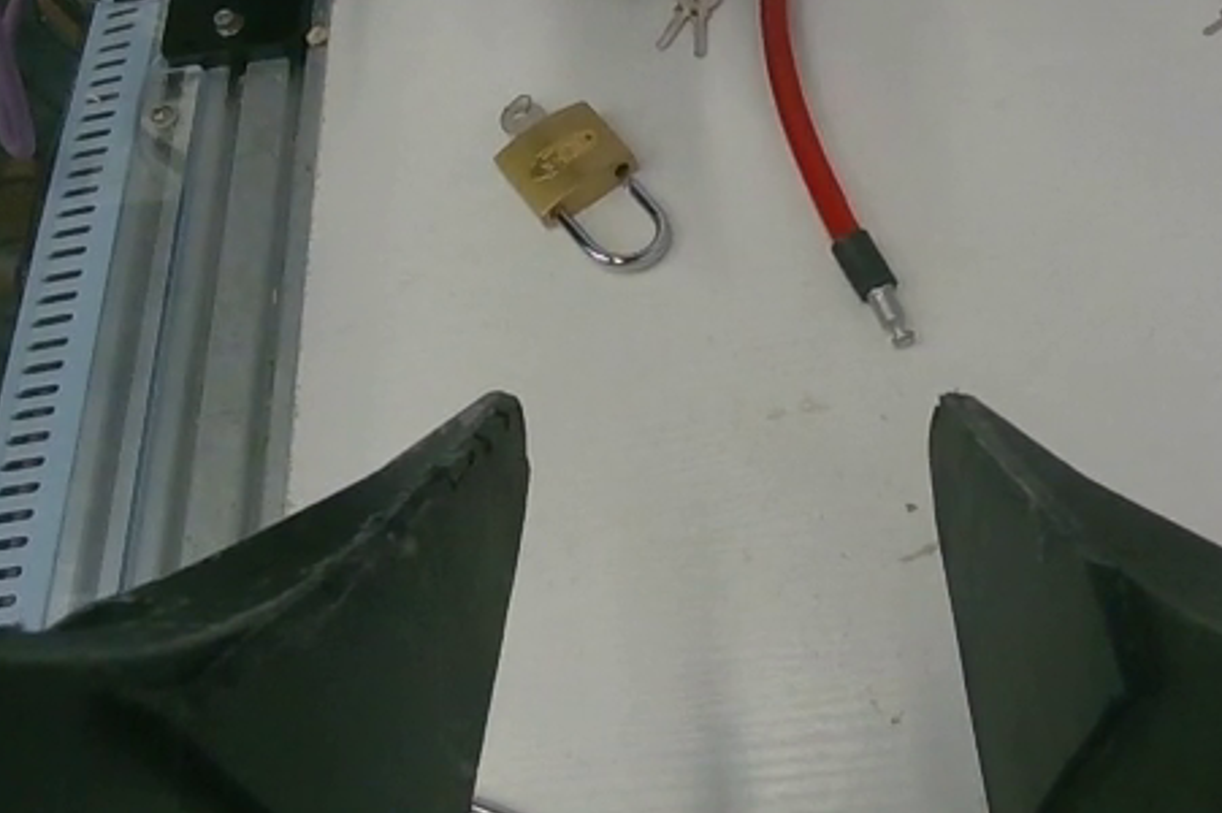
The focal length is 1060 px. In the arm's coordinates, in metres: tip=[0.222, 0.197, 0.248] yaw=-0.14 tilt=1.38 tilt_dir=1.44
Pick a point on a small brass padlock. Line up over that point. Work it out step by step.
Small brass padlock: pixel (564, 163)
Spot straight below the gripper: (791, 682)
Gap right in the picture ~ -0.089 m
Gap up in the picture ~ 0.204 m
Picture right, in the arm's axes = (cos(yaw), sin(yaw)) = (cos(-0.14), sin(-0.14)) = (0.990, -0.140)
Picture up, in the arm's axes = (-sin(yaw), cos(yaw)) = (0.140, 0.990)
Move = gap right * picture right + gap up * picture up = -0.089 * (0.990, -0.140) + 0.204 * (0.140, 0.990) = (-0.060, 0.214) m
Goal = tip + move = (0.222, 0.197) + (-0.060, 0.214) = (0.162, 0.411) m
Distance to move = sqrt((-0.060)**2 + 0.214**2) = 0.222 m
Lined up to begin with (within 0.02 m)? 0.222 >= 0.02, so no
